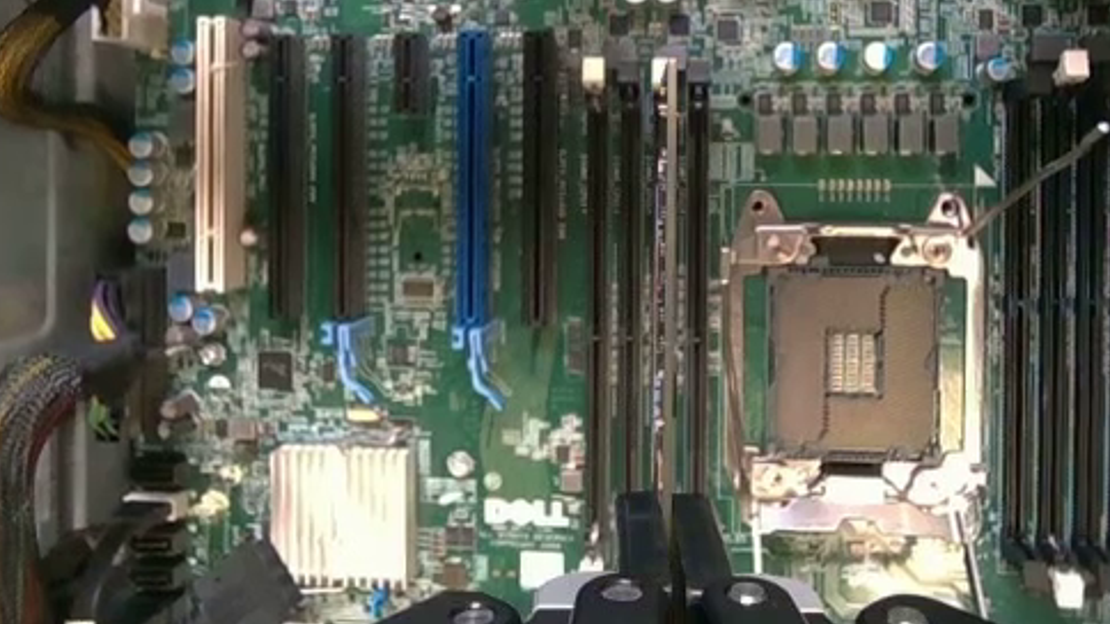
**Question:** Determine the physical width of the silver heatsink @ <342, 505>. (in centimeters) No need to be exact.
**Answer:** 5 cm

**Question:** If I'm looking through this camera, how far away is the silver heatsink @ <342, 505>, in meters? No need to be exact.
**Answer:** 0.28 m

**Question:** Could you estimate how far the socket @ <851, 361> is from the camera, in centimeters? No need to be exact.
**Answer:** 27 cm

